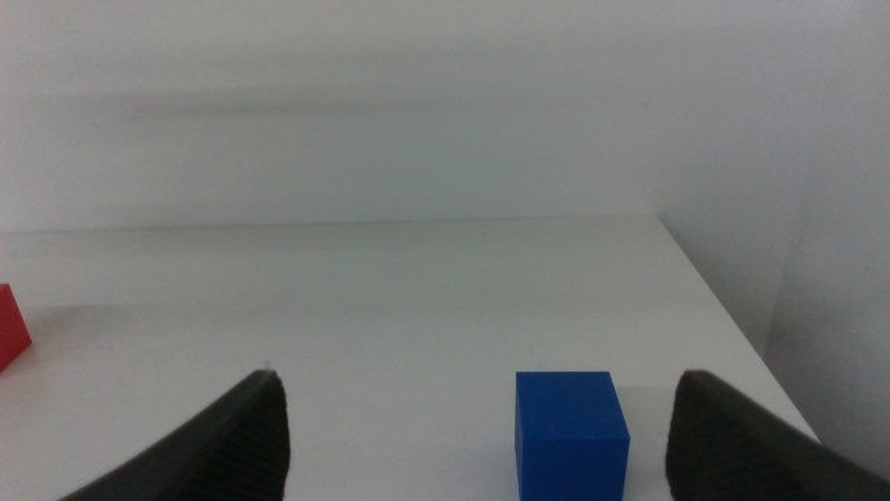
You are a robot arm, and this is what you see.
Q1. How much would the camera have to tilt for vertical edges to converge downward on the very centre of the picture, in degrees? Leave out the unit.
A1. 64

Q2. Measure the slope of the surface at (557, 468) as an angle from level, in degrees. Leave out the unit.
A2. 87

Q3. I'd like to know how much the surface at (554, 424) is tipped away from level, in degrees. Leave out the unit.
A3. 1

